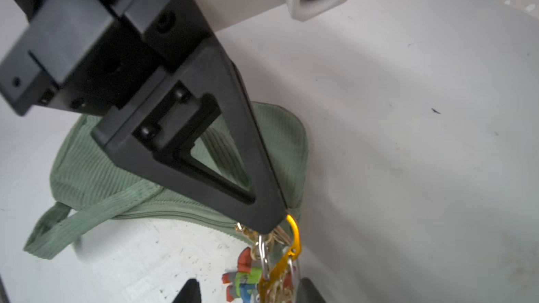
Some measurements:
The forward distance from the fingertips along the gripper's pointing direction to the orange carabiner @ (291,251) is 0.022 m.
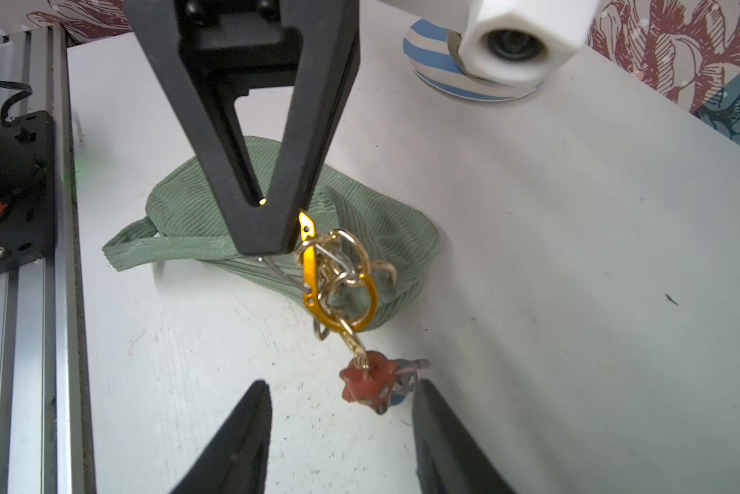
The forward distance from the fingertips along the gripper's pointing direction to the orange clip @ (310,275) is 0.024 m.
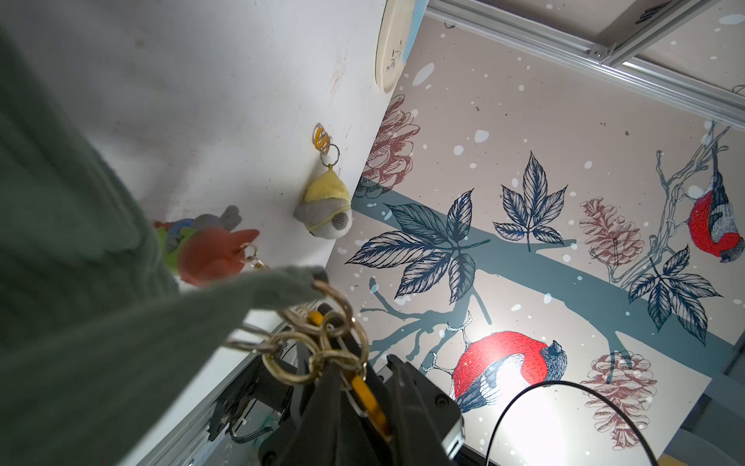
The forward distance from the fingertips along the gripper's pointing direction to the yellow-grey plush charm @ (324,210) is 0.230 m.
